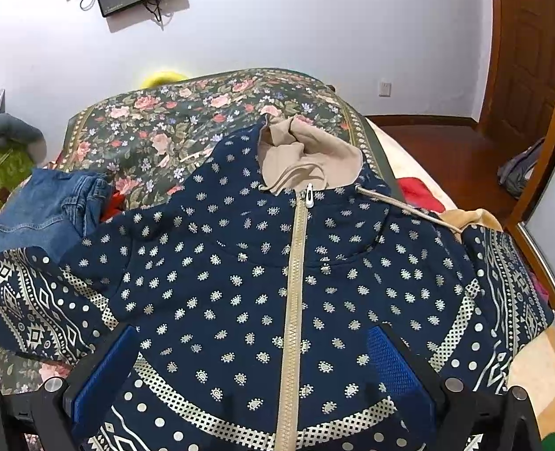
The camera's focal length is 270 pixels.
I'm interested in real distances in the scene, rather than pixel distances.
- Tell me the distance between the spot at (245, 298) and the spot at (264, 219). No need to be exact. Say it as you would aloud.
- Eighty-eight millimetres
- Between the spot at (375, 142) and the spot at (416, 213), which is nearer the lens?
- The spot at (416, 213)
- Is there a dark floral bedspread in view? Write 1 for yes and 0 for no.
- 1
- Do you have the navy zip-up hoodie in sight? Write 1 for yes and 0 for no.
- 1
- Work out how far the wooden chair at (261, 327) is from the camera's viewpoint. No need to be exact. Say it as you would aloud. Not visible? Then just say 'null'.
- null
- Where in the image can you see the tan zipper? Not visible? Then just say 'null'.
- (295, 294)
